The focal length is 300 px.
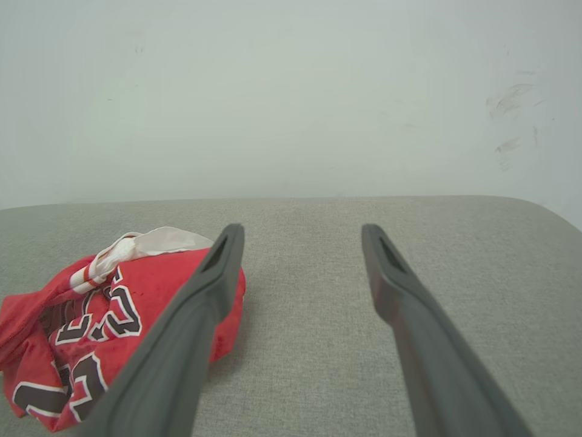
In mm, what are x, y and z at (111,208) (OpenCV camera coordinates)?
(-326, -19, 540)

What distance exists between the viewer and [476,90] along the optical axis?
1.824 feet

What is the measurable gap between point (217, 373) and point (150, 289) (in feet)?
0.29

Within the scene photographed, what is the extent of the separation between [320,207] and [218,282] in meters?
0.40

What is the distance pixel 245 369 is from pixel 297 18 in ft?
1.89

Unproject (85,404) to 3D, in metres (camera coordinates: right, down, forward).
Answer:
(-0.136, 0.124, 0.193)

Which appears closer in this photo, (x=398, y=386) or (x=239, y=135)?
(x=398, y=386)

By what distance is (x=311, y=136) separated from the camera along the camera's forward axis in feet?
2.11

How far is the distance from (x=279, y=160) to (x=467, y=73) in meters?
0.41

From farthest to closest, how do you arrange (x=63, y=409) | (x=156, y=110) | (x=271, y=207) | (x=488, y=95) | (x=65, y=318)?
(x=156, y=110)
(x=488, y=95)
(x=271, y=207)
(x=65, y=318)
(x=63, y=409)

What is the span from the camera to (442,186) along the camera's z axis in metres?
0.66

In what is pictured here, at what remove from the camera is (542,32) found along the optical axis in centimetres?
49.4

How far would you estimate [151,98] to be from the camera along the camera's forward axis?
0.64m

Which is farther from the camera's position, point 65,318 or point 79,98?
point 79,98

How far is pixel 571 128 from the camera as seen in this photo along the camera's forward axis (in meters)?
0.56

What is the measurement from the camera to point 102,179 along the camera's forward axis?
765 millimetres

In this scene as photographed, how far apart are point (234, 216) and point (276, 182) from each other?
268 millimetres

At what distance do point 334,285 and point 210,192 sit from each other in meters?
0.51

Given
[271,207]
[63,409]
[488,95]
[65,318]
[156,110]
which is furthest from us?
[156,110]

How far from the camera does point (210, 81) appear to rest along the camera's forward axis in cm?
61.1

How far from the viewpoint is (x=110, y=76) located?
63.0cm

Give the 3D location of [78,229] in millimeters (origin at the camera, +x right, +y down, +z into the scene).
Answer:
(-337, 17, 468)

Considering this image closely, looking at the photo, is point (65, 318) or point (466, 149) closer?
point (65, 318)
